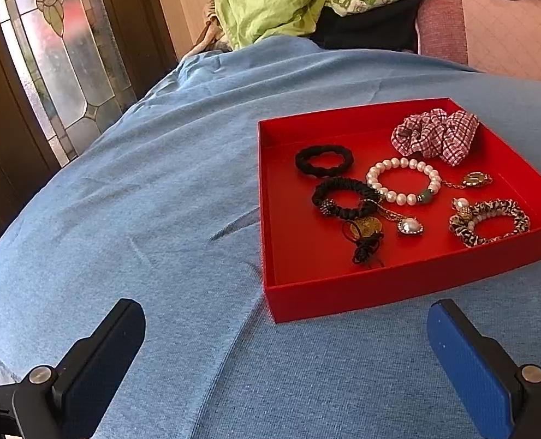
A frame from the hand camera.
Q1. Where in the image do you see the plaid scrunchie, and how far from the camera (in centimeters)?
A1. (434, 132), 30.3 centimetres

